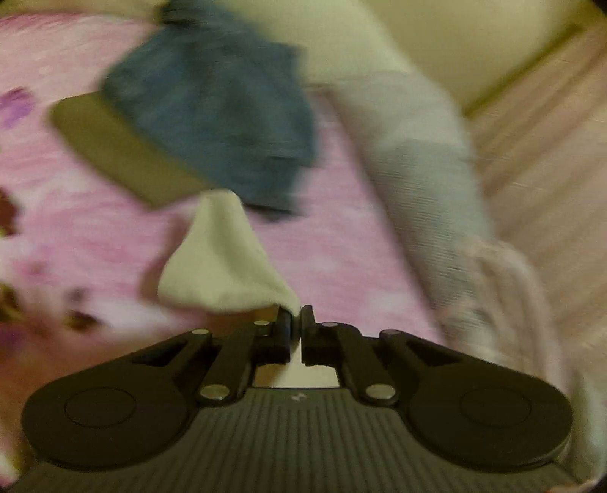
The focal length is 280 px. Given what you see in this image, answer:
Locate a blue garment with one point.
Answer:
(216, 125)

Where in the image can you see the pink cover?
(342, 247)

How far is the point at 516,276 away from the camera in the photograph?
1.281ft

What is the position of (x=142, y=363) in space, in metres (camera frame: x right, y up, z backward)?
(-0.049, -0.035, -0.073)

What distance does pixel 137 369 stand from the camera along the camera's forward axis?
2.53 inches

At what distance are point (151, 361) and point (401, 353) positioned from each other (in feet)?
0.257

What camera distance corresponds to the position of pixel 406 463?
0.039 meters

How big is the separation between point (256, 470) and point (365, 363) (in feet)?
0.151

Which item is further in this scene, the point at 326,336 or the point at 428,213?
the point at 428,213

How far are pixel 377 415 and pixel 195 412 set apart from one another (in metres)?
0.041

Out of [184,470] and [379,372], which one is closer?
[184,470]

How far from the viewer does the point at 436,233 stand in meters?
0.414

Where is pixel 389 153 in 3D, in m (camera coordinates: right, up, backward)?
(0.148, 0.166, -0.448)

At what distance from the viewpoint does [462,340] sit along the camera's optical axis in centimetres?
39.3

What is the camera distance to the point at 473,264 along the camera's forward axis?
0.406m

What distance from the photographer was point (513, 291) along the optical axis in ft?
1.277

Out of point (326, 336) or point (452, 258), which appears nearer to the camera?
point (326, 336)

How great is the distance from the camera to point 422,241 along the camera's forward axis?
1.357 ft
